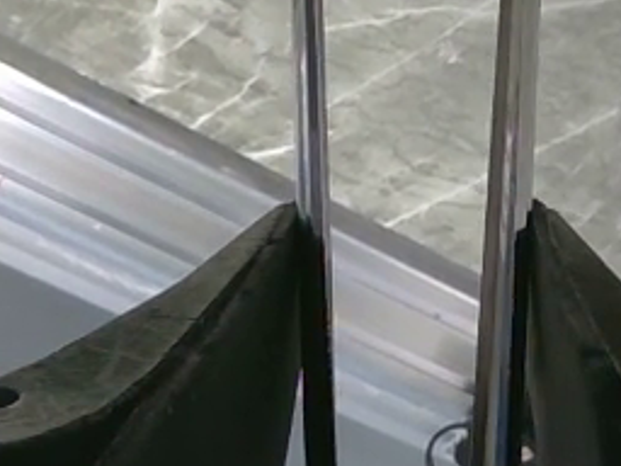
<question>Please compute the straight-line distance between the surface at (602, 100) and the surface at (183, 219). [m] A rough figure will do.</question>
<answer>about 0.15 m</answer>
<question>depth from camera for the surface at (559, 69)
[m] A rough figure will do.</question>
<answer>about 0.28 m</answer>
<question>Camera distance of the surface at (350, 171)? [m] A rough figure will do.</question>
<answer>about 0.32 m</answer>
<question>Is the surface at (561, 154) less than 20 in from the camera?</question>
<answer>yes</answer>
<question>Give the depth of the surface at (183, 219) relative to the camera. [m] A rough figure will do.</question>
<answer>about 0.35 m</answer>
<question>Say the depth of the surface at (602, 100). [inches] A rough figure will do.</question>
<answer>about 11 in</answer>
